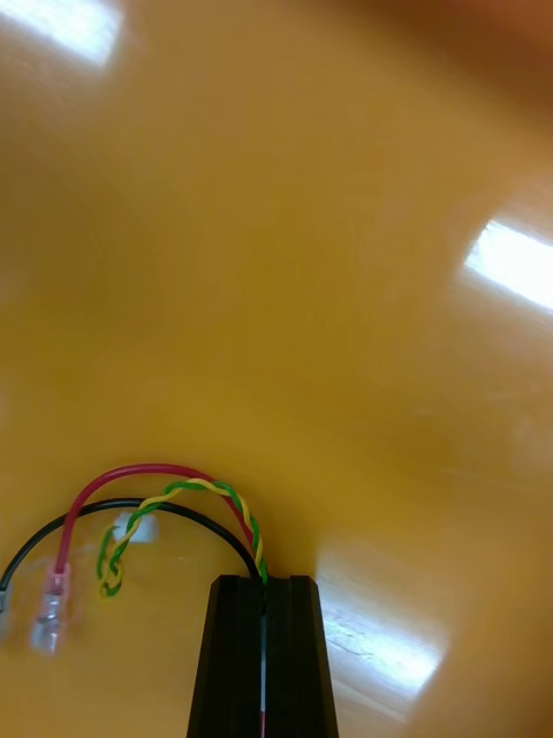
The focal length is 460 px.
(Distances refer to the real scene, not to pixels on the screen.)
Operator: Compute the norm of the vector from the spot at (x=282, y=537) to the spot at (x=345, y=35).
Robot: 10.0 cm.
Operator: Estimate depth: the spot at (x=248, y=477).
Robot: 10.1 cm.
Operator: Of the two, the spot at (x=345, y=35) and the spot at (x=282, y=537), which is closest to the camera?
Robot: The spot at (x=345, y=35).
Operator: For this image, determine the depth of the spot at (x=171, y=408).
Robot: 9.8 cm.
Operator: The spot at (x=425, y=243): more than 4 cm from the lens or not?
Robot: Yep.
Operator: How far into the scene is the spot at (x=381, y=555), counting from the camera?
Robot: 10.4 cm.
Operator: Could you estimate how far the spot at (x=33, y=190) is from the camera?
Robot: 8.7 cm.
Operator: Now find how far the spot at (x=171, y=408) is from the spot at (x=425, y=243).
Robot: 6.1 cm.
